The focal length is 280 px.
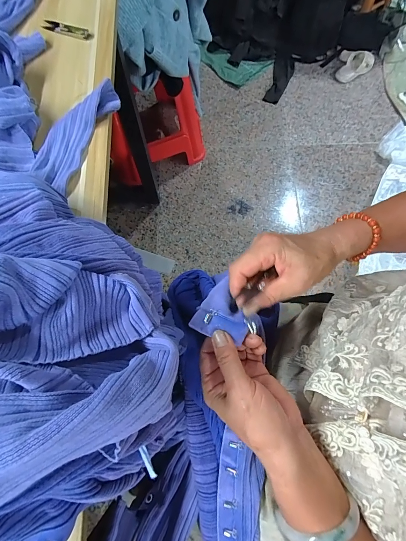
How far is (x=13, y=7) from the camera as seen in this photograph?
501mm

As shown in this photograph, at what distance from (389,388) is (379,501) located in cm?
10.5

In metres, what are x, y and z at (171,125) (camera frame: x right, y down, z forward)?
(-0.154, -0.700, 1.323)

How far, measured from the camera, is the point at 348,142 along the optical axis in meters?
1.30

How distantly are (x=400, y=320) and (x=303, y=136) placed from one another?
1.31 m

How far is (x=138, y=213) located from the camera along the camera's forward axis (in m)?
1.19

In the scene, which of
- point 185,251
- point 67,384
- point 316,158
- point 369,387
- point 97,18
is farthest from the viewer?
point 316,158

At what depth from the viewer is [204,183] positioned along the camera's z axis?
1233mm

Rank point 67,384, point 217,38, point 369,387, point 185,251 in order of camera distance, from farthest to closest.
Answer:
point 217,38, point 185,251, point 369,387, point 67,384

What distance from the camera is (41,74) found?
0.47m

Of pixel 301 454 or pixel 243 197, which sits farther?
pixel 243 197

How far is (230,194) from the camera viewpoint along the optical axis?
4.000 feet

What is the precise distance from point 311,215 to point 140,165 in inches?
28.84

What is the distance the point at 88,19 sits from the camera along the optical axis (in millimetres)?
501

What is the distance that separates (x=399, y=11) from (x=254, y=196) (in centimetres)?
131.5

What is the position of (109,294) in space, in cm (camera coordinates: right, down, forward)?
(-7.6, 2.0, 22.4)

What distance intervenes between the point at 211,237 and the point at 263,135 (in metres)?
0.59

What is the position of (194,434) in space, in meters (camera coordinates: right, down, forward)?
(-0.011, 0.216, 0.362)

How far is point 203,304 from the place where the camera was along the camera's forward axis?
11.73 inches

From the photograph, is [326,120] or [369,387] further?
[326,120]

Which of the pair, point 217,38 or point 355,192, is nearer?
point 355,192

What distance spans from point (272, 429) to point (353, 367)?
11.0cm

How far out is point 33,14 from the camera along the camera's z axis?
1.704 ft
